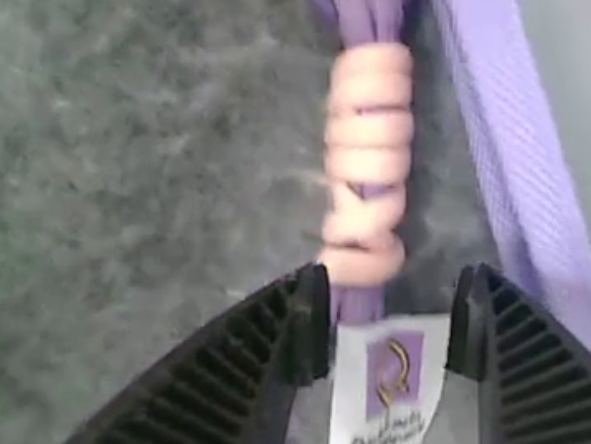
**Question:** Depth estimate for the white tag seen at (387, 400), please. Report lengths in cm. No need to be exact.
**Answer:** ~14cm

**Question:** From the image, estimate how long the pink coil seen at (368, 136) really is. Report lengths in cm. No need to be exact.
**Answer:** ~4cm

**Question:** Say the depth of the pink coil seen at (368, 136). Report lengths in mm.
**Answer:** ~124mm

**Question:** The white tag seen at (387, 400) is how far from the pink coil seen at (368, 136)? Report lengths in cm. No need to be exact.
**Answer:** ~5cm

